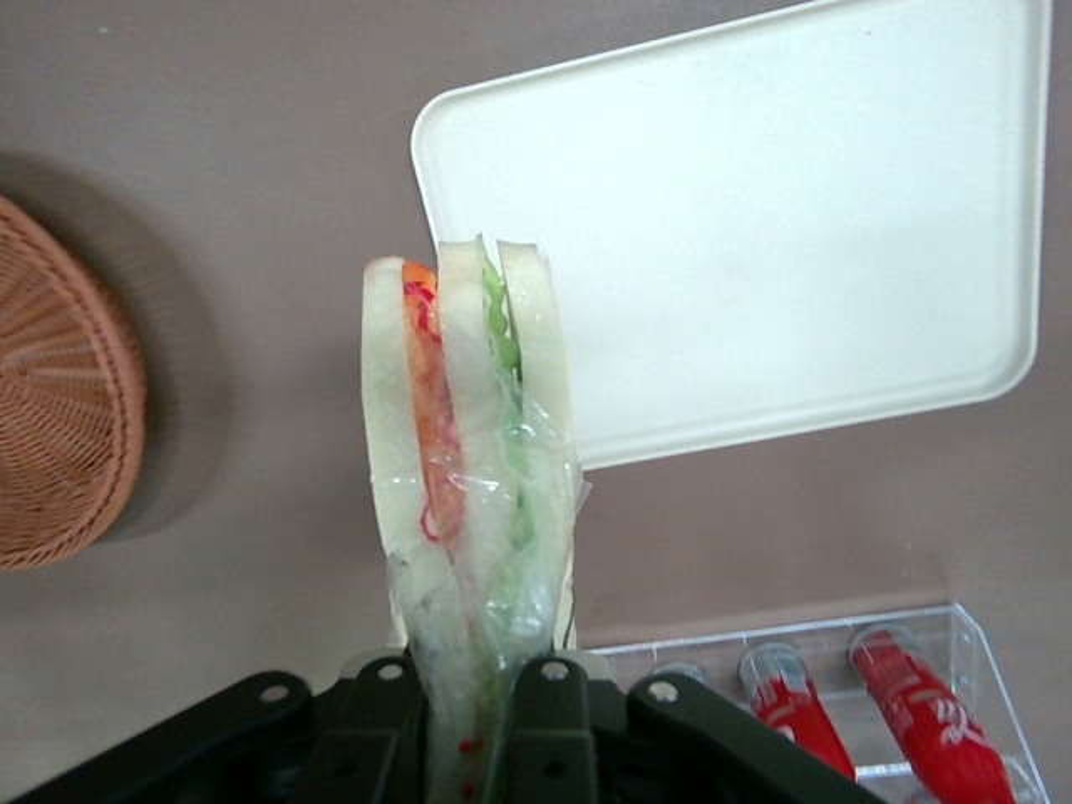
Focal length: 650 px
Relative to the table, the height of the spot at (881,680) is 55 mm.
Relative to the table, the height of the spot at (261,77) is 0 mm.
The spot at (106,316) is 58 mm above the table.
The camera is 447 mm above the table.
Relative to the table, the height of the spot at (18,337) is 17 mm.
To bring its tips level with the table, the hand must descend 312 mm.
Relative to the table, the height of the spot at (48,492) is 16 mm.
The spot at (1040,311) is 0 mm above the table.
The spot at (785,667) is 35 mm above the table.
